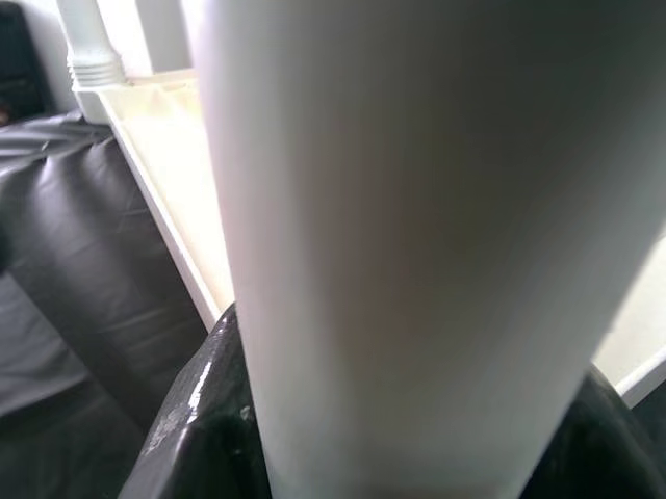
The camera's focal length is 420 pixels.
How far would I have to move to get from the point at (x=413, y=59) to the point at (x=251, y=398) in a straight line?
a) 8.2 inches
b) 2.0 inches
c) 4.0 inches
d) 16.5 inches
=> b) 2.0 inches
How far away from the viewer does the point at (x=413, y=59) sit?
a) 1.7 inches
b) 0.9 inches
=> a) 1.7 inches
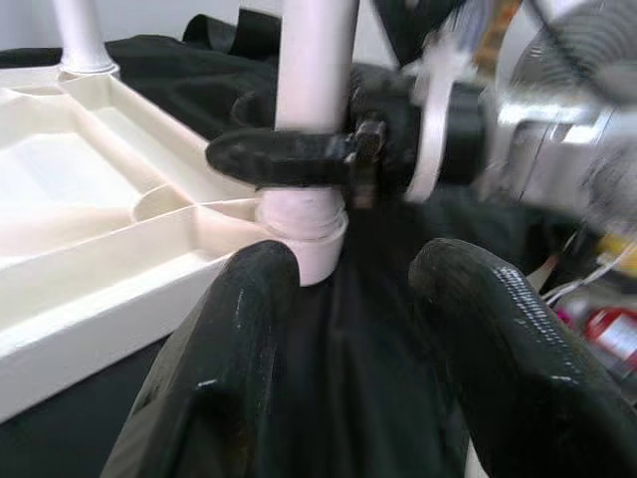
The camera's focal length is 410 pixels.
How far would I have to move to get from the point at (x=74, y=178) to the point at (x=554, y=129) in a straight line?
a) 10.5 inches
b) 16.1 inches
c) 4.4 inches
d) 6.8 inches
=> a) 10.5 inches
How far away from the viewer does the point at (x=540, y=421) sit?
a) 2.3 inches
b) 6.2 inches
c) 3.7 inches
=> a) 2.3 inches
